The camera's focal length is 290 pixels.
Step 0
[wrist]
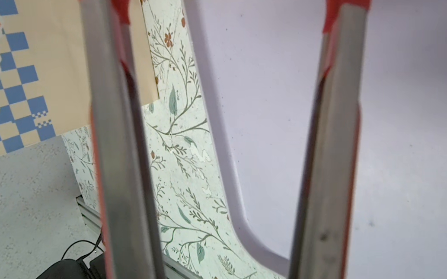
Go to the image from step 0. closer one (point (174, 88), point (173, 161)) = point (174, 88)
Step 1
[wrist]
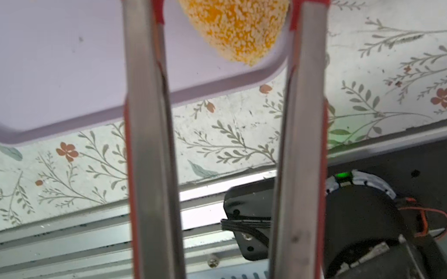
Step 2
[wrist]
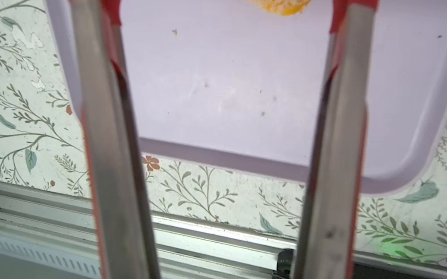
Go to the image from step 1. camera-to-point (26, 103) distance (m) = 0.237
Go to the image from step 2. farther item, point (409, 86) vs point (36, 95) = point (36, 95)
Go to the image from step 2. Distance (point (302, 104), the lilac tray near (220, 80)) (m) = 0.060
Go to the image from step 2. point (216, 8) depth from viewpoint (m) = 0.182
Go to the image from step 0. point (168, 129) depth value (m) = 0.316
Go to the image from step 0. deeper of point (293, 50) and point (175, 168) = point (175, 168)
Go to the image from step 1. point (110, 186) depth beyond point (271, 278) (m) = 0.212
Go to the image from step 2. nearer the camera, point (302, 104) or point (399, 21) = point (399, 21)
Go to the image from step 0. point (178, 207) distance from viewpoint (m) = 0.359
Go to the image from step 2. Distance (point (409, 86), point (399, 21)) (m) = 0.039
